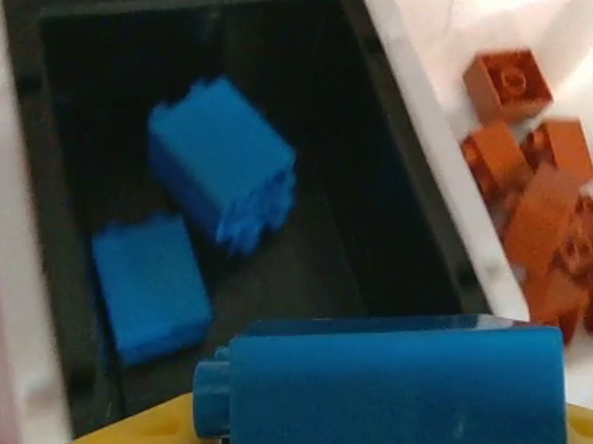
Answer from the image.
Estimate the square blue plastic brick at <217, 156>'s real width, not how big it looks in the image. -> 4.1 cm
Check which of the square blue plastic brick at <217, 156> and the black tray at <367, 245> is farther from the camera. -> the black tray
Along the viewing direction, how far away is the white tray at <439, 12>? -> 26.2 cm
